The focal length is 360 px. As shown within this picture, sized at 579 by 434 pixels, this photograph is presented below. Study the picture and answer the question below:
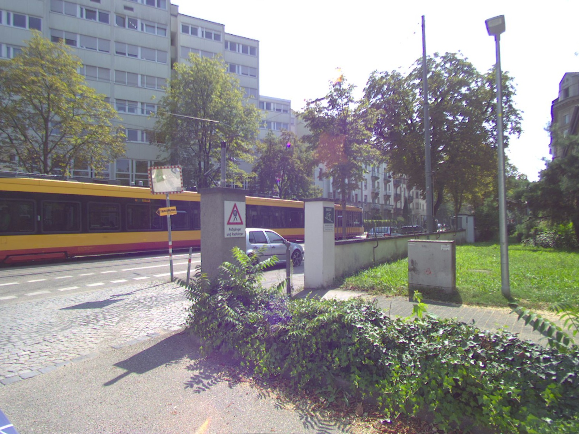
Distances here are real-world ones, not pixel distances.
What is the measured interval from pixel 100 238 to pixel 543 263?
15.9m

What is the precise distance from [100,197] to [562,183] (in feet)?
67.5

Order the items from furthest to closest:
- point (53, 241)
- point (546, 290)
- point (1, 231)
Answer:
point (53, 241), point (1, 231), point (546, 290)

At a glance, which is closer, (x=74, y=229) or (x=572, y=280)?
(x=572, y=280)

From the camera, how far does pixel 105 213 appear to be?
50.9 ft

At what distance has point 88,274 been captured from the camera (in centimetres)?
1135

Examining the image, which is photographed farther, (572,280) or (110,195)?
(110,195)

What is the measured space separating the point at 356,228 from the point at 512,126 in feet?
94.3

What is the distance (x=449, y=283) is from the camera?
6.77 metres

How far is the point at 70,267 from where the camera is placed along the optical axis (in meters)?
13.3

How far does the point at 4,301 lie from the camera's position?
7569 millimetres

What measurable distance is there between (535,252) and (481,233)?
12.5 m

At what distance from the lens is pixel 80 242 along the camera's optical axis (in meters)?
14.5

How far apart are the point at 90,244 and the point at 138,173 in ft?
87.5

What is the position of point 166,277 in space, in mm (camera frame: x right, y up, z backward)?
(-3821, -1846, -10974)

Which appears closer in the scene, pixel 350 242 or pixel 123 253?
pixel 350 242

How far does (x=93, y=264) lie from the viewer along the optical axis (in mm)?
14069

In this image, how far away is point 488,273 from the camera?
8.71 metres

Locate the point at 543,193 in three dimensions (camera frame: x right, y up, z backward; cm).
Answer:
(1136, 103, -1714)

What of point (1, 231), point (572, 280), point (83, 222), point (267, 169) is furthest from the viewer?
point (267, 169)

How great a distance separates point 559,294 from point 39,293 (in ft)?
35.9

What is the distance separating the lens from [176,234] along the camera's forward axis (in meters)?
18.7

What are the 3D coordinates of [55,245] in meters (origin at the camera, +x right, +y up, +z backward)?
(-9.28, -1.11, -13.65)
